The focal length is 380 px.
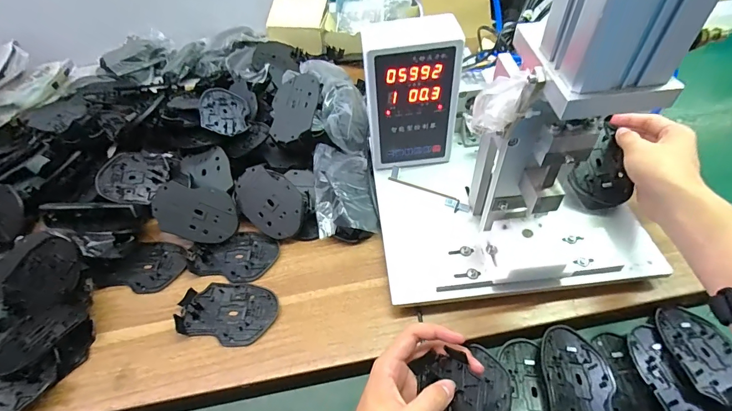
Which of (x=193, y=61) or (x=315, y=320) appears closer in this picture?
(x=315, y=320)

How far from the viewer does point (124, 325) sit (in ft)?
1.44

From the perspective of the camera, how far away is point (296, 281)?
461 millimetres

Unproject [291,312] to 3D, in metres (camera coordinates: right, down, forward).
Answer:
(-0.088, 0.126, 0.437)

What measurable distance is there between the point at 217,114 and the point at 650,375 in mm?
655

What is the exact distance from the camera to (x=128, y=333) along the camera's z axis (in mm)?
428

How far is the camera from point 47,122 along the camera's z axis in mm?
644

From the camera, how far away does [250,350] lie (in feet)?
1.35

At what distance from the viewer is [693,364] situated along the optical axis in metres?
0.38

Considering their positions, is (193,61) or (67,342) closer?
(67,342)

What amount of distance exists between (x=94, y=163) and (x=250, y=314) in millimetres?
378

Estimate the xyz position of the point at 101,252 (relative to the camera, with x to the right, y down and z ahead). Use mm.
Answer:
(-329, 58, 462)

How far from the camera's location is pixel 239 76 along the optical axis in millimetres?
700

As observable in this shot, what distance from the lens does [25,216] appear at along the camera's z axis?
510mm

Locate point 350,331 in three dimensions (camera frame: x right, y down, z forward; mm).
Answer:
(-18, 141, 417)

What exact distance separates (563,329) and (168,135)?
23.84 inches

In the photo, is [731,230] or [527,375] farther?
[527,375]

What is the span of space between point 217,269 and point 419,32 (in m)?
0.38

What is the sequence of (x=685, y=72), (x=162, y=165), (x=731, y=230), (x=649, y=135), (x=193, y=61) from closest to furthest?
(x=731, y=230) < (x=649, y=135) < (x=162, y=165) < (x=193, y=61) < (x=685, y=72)

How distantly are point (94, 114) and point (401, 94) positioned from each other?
0.53 m

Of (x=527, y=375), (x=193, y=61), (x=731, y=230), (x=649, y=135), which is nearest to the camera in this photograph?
(x=731, y=230)

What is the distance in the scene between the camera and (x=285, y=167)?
1.871ft

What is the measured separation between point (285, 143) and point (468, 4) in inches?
21.52
